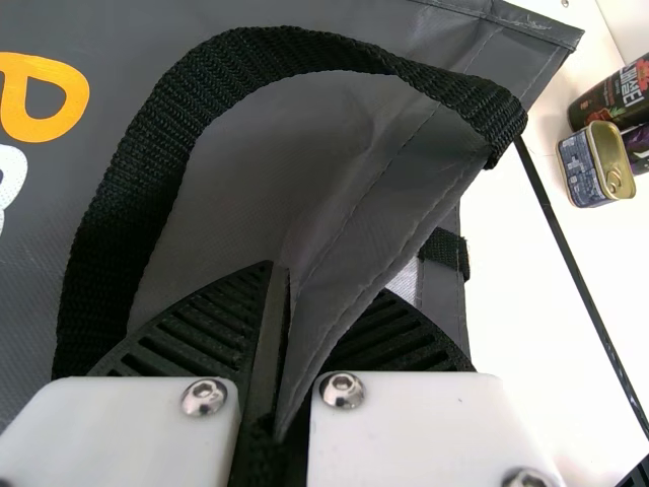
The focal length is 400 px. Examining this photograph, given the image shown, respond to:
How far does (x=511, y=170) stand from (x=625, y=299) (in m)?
0.226

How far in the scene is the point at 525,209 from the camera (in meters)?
0.457

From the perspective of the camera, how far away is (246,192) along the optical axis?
19.8 centimetres

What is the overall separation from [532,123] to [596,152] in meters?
0.081

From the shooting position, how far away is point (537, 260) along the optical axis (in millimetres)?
447

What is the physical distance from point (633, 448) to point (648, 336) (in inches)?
5.50

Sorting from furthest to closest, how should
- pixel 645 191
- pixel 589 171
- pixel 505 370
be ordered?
pixel 645 191, pixel 589 171, pixel 505 370

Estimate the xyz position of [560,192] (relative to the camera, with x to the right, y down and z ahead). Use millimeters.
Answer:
(294, -56, 490)

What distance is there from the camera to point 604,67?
0.583 m

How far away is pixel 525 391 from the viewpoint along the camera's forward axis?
401mm

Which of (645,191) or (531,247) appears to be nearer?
(531,247)

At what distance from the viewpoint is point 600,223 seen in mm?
507

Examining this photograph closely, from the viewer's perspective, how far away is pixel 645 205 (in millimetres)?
553

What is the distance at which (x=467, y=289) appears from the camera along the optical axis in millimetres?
400

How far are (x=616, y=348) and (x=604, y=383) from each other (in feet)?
0.157

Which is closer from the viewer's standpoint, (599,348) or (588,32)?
(599,348)

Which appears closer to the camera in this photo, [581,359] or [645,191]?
[581,359]

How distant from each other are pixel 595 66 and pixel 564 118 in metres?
0.130

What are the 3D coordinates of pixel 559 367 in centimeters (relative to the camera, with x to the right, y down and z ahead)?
(25.5, 14.2, 42.5)

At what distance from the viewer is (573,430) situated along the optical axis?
41.4cm

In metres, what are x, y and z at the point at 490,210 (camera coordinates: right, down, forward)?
(0.183, -0.029, 0.435)

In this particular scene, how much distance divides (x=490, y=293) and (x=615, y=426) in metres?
0.218

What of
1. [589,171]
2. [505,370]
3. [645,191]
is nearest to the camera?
[505,370]
